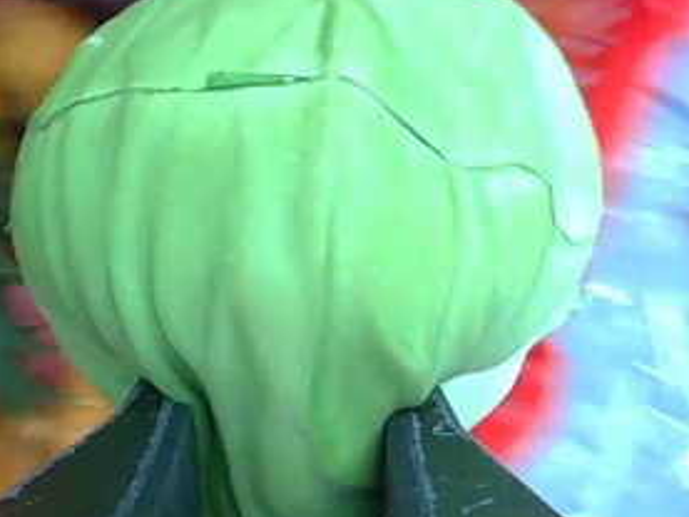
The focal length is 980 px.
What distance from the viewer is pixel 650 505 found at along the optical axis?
0.58 metres

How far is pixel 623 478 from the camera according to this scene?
58.0 centimetres

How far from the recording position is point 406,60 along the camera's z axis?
0.12 metres

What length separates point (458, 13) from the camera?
13.6 cm

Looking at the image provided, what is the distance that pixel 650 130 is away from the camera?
64.3 centimetres

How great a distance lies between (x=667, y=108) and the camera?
2.141 feet

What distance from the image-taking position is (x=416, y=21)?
130mm

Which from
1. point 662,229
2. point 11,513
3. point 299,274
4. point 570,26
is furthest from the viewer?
point 662,229

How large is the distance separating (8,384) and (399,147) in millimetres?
282

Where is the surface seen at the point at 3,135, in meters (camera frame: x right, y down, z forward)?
(-0.134, -0.048, 0.382)

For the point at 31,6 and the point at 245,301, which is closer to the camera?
the point at 245,301

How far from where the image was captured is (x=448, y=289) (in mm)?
117

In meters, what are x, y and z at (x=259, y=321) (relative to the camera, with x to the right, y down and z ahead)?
(-0.009, 0.007, 0.109)

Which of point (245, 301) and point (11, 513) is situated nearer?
point (11, 513)

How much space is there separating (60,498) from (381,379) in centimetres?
4.1

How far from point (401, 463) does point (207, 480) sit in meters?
0.02

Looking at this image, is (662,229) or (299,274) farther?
(662,229)

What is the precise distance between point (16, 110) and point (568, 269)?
1.060ft

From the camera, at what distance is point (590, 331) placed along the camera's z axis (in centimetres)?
59.2

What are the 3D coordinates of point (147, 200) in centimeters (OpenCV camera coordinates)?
(-2.3, -0.7, 11.6)

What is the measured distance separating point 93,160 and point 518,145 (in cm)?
5.4

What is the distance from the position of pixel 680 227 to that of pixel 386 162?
564 millimetres

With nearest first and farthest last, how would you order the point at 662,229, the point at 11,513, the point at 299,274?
the point at 11,513 → the point at 299,274 → the point at 662,229
